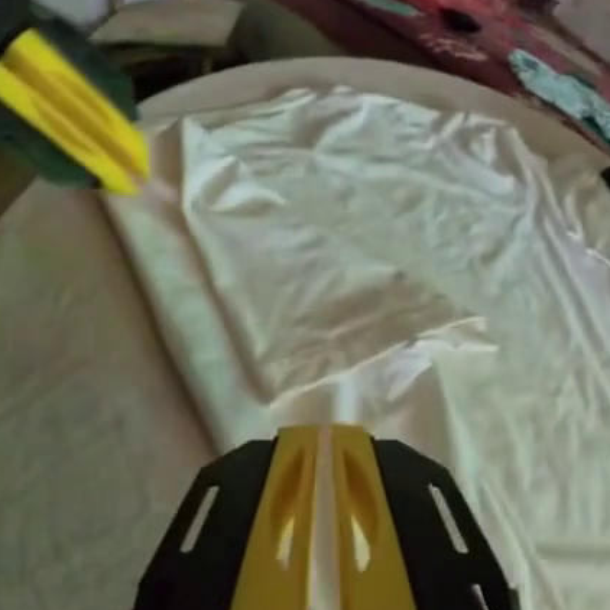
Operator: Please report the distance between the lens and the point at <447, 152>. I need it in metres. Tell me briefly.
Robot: Around 0.424m.
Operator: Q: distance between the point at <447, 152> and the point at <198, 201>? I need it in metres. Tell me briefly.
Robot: My estimate is 0.272m.
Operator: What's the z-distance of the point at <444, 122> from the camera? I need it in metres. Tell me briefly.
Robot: 0.461m, roughly.
